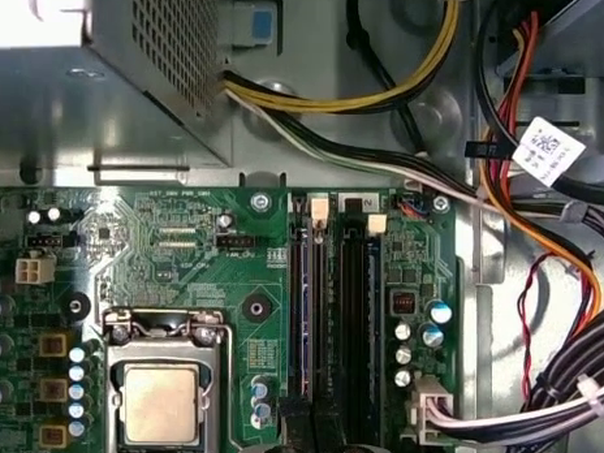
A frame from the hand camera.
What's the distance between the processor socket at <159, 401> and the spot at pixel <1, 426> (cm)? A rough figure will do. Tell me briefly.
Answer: distance from the processor socket at <159, 401> to the spot at pixel <1, 426> is roughly 7 centimeters
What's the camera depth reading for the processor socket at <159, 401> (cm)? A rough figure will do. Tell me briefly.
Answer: From the lens, the processor socket at <159, 401> is about 20 centimeters away.
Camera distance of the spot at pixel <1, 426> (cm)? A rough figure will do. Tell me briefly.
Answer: The spot at pixel <1, 426> lies at roughly 21 centimeters from the camera.
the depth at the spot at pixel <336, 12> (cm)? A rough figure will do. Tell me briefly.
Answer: Along the camera's viewing axis, the spot at pixel <336, 12> is 22 centimeters out.
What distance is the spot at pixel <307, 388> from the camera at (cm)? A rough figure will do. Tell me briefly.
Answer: The depth of the spot at pixel <307, 388> is 20 centimeters.
